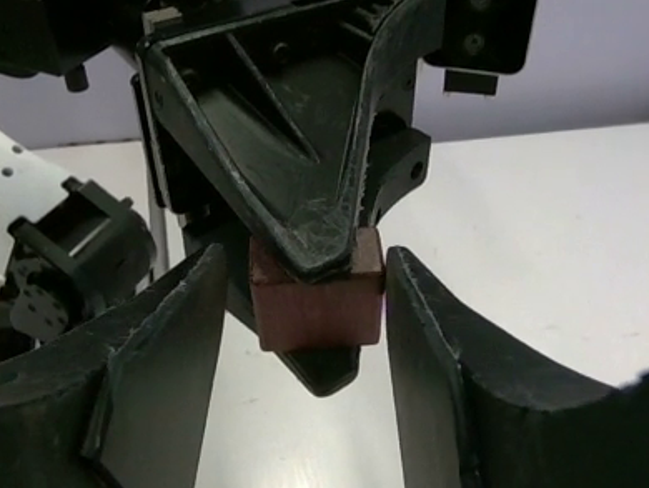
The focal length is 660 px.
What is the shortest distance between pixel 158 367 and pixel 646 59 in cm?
89.3

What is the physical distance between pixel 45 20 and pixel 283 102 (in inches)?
5.25

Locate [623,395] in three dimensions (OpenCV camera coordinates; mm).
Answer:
(17, 8, 37)

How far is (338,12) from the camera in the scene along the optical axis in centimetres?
20.5

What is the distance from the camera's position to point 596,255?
0.630 metres

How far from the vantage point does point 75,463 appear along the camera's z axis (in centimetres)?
6.7

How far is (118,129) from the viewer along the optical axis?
2.362 ft

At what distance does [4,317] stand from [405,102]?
0.440 meters

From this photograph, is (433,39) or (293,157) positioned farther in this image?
(433,39)

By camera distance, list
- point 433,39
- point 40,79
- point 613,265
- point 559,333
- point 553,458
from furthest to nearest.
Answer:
point 40,79, point 613,265, point 559,333, point 433,39, point 553,458

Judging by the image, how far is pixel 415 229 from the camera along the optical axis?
64.8 centimetres

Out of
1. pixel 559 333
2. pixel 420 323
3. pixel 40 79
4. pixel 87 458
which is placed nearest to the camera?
pixel 87 458

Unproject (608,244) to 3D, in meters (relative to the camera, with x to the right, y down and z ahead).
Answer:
(0.280, 0.000, 0.644)

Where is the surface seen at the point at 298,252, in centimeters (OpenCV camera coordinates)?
(-0.6, 0.2, 14.5)

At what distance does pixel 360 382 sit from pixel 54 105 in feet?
1.449

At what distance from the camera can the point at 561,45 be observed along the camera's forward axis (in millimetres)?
779

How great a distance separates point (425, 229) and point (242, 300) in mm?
481

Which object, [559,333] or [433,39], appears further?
[559,333]

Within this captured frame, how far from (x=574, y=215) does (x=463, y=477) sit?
0.662m

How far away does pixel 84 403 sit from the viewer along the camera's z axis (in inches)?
2.72

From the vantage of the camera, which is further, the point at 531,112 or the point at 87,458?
the point at 531,112

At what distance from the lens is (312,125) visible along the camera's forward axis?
6.91 inches

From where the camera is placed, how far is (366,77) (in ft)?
0.612
